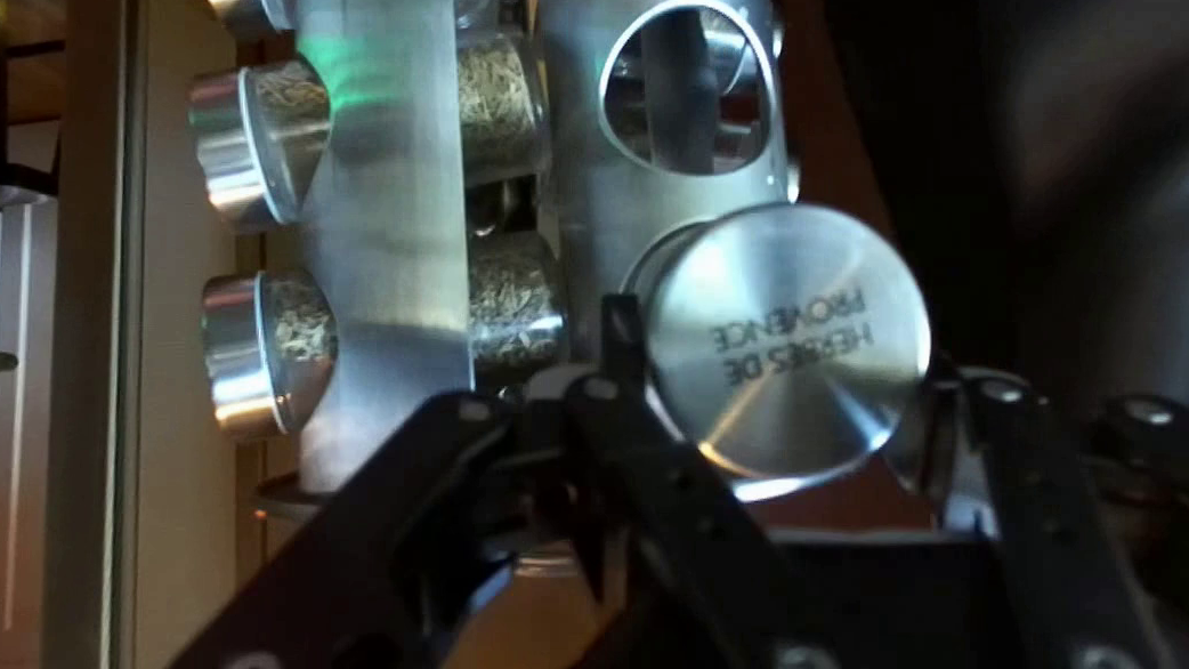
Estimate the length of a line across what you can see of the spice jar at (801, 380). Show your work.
Real size: about 4.7 cm
Opposite edges: (739, 210), (837, 475)
Apparent size = sqrt((837 - 739)^2 + (475 - 210)^2) = 283 px
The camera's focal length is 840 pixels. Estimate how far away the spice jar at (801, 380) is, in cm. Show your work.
Distance = focal length * real size / apparent size = 840 * 4.7 / 283 = 14.0 cm
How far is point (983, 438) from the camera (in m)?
0.109
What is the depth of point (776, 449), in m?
0.139
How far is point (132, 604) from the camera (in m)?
0.656
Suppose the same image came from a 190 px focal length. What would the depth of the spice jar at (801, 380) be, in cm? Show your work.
Distance = focal length * real size / apparent size = 190 * 4.7 / 283 = 3.2 cm
